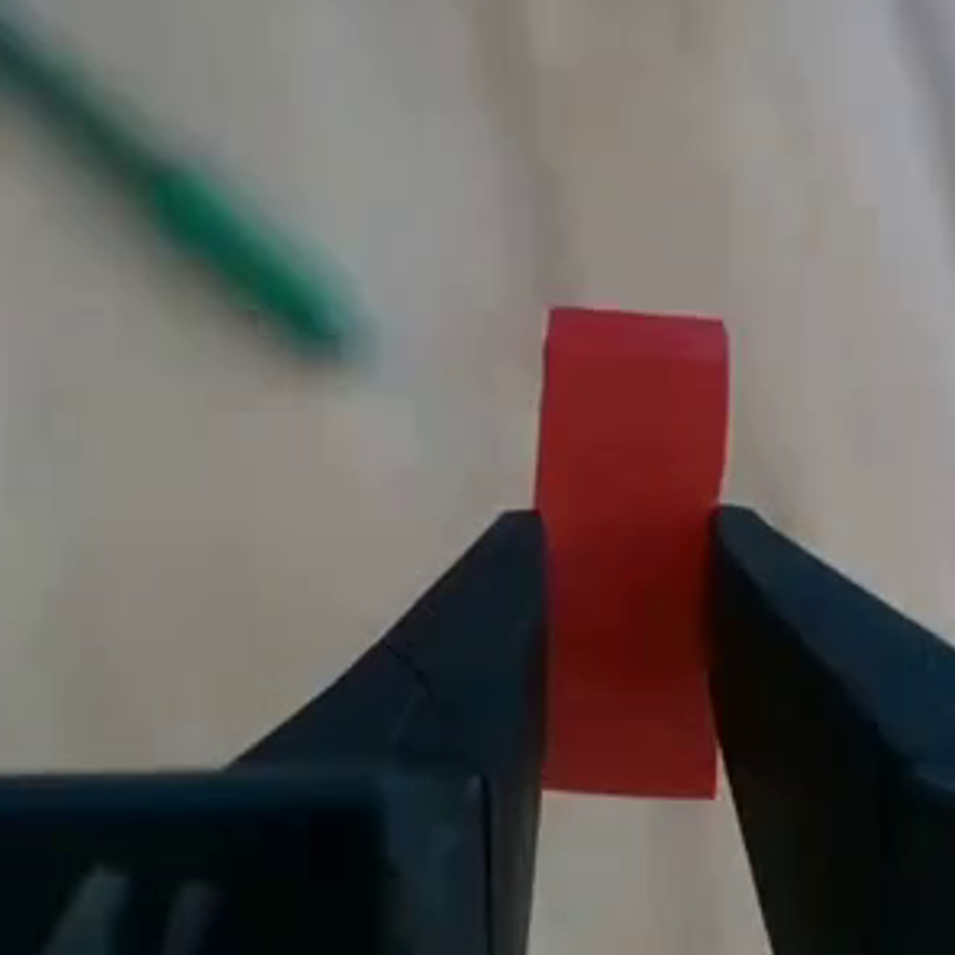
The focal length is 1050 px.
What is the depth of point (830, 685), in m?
0.070
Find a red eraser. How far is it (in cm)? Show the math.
Position in the image: (637, 553)
Endpoints: (622, 794), (636, 313)
Apparent size = √((636 − 622)² + (794 − 313)²) = 481 px
True size ≈ 4.6 cm
Distance from the camera = focal length × true size ÷ apparent size = 1050 × 4.6 ÷ 481 = 10.0 cm
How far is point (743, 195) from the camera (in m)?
0.203
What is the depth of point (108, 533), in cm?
15.2
